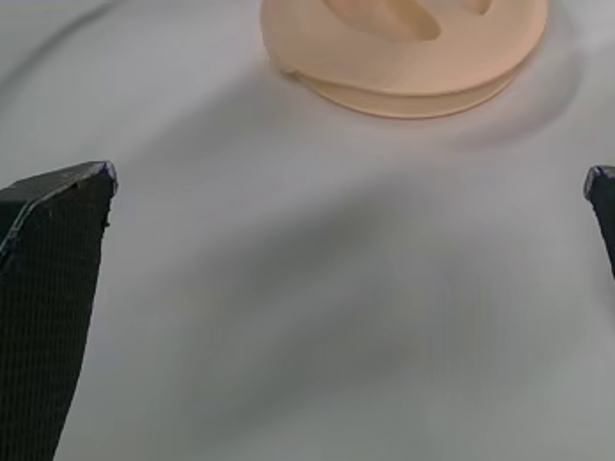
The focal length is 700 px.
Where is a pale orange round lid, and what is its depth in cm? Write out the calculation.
Location: (403, 13)
Edges: (261, 14), (546, 14)
Span in the image = 546 - 261 = 285 px
Physical span ≈ 12.8 cm
Depth = focal length * physical span / span in the image = 700 * 12.8 / 285 = 31.4 cm
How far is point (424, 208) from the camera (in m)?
0.27
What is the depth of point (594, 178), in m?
0.10
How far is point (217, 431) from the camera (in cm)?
21.8
